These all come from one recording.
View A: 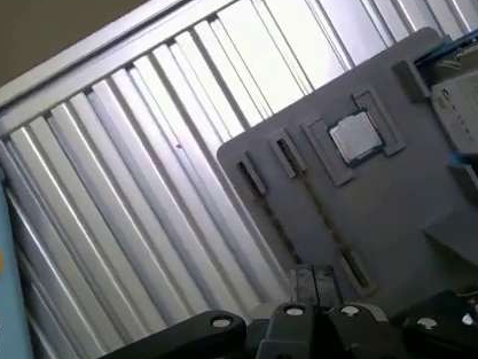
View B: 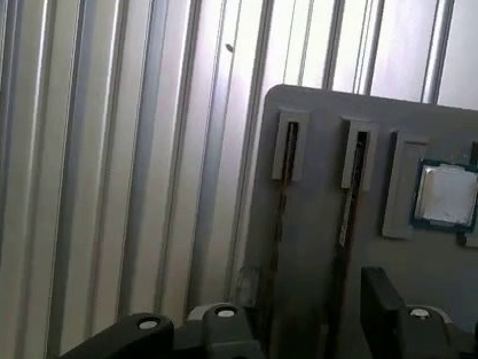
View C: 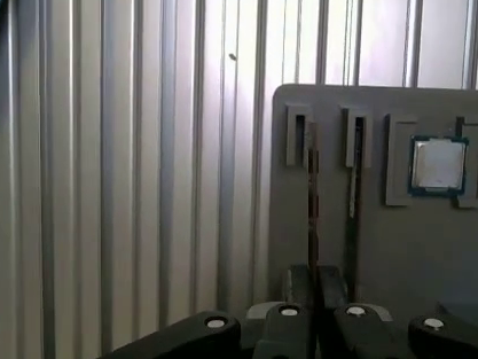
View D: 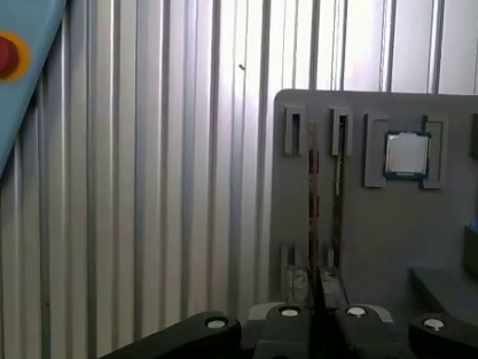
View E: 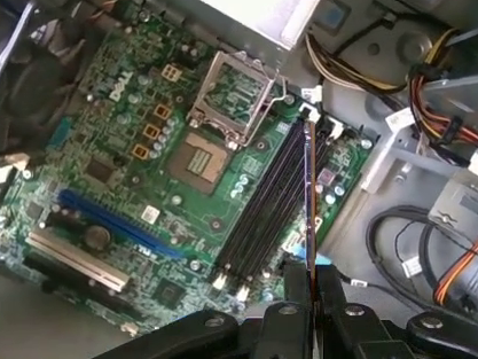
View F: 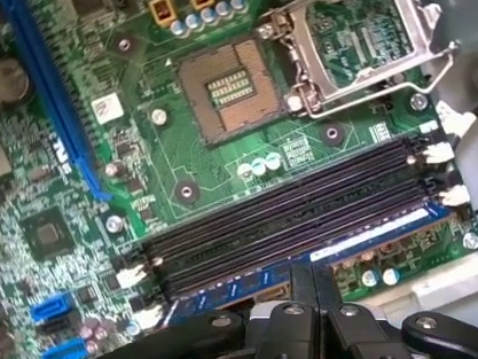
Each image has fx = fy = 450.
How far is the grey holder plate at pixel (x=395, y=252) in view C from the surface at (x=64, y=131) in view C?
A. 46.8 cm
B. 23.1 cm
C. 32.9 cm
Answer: B. 23.1 cm
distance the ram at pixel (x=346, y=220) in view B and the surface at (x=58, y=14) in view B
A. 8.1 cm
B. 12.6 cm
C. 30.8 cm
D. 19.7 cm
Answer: D. 19.7 cm
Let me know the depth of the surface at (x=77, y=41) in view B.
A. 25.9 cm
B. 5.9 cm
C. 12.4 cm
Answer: A. 25.9 cm
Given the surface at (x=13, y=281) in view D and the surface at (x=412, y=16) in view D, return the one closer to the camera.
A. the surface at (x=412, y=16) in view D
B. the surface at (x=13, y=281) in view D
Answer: A. the surface at (x=412, y=16) in view D
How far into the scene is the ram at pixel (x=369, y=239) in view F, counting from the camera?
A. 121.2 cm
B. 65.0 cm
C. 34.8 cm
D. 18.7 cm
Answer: D. 18.7 cm
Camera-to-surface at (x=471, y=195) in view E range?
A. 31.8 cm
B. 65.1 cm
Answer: A. 31.8 cm
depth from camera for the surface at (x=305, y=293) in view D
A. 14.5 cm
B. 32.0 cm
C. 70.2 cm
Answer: A. 14.5 cm
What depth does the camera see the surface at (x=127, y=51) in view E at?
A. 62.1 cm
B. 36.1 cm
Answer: B. 36.1 cm
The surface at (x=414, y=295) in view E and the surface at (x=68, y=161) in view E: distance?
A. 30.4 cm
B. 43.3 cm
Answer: A. 30.4 cm
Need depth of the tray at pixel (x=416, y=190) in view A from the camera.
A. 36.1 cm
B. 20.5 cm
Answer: A. 36.1 cm
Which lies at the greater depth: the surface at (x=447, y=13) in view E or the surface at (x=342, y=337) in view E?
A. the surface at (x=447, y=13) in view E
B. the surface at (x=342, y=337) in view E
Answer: A. the surface at (x=447, y=13) in view E
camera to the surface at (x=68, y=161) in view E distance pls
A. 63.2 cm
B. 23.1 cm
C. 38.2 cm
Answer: C. 38.2 cm
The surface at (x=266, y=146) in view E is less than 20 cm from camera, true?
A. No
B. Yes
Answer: A. No
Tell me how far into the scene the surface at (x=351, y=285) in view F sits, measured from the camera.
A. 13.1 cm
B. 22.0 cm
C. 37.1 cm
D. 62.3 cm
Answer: B. 22.0 cm
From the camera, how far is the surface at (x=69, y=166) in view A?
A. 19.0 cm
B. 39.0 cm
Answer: B. 39.0 cm
